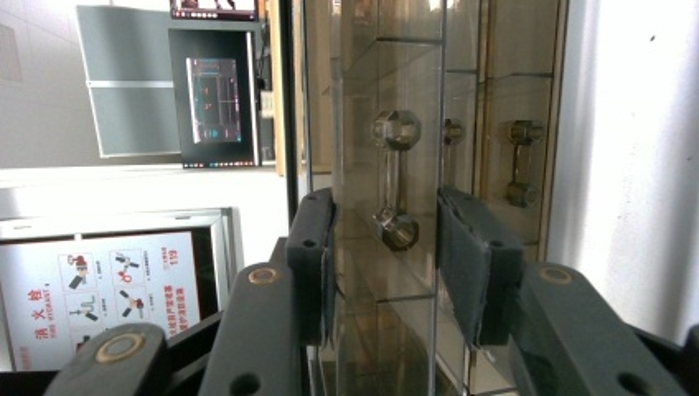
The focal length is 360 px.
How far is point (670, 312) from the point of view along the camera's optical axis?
10.9 cm

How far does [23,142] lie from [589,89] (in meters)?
2.38

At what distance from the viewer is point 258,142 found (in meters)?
1.62

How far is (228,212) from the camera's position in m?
1.27

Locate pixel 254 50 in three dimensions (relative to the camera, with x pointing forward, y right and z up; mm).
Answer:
(1553, -409, 642)

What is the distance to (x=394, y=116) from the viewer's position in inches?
3.65

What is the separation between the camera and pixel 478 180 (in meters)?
0.15

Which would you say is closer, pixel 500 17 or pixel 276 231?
pixel 500 17

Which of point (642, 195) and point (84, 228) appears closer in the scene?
point (642, 195)

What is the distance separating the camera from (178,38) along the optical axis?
151.9 cm

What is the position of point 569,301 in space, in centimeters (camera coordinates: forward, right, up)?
(6.3, 3.9, -1.8)

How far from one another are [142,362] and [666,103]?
0.15m

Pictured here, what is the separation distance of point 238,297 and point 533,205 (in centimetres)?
13.3

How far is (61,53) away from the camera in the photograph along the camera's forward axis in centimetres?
170.6

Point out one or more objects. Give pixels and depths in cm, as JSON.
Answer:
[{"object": "metal drawer handle", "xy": [393, 192], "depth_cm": 9.5}]

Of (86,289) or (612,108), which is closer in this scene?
(612,108)

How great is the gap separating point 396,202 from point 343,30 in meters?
0.05

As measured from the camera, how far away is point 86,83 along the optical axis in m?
1.64
